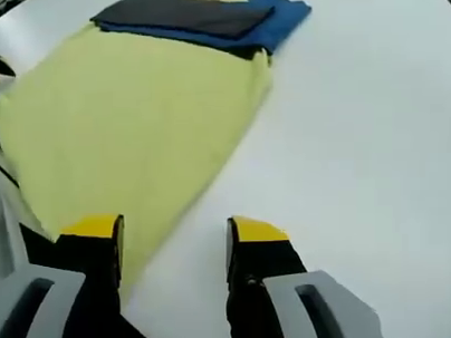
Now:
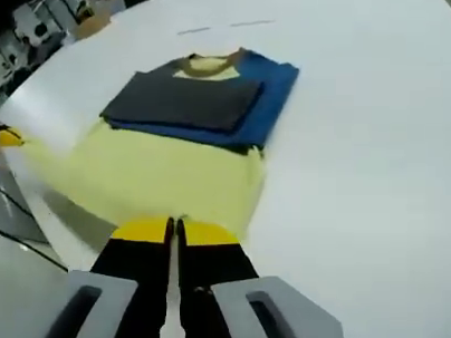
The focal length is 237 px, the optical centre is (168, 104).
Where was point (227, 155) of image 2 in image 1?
[230, 58]
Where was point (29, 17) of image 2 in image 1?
out of view
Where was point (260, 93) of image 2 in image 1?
[271, 13]
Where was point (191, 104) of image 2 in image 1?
[194, 14]
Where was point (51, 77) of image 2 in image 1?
[46, 0]
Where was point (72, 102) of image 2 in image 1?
[63, 15]
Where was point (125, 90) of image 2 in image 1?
[124, 2]
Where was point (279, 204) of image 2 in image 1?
[288, 110]
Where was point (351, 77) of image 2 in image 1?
[363, 25]
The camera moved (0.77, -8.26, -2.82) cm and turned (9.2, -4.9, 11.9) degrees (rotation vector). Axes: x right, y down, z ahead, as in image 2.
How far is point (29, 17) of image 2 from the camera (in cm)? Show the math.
Same point in image 1: out of view, so can't triangulate
Depth by eye: about 452.0 cm
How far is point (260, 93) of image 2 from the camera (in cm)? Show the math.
Same point in image 1: (271, 13)
Lens distortion: too large to triangulate
Depth by eye: about 30.2 cm
